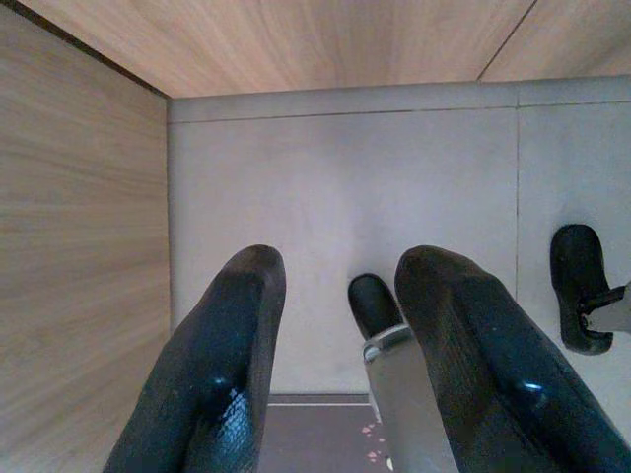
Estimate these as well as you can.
how far away is the surface at x=517, y=95 from the camera in this shot
(in inches) Reply in plain English.
Measured from the camera, the surface at x=517, y=95 is 24.7 inches away.
What distance separates the surface at x=235, y=259 from the camera? (in inches) Reply in plain English.
From the lens, the surface at x=235, y=259 is about 3.3 inches away.
Are the camera and the surface at x=42, y=24 separated by more than 10 inches?
Yep
Compute the norm of the vector from the surface at x=235, y=259 to the surface at x=276, y=100. (in inches) Reply in plain English.
Measured point to point, the surface at x=235, y=259 and the surface at x=276, y=100 are 24.9 inches apart.
Looking at this photo, would you say the surface at x=436, y=63 is nearer to the camera than the surface at x=9, y=247?
Nope
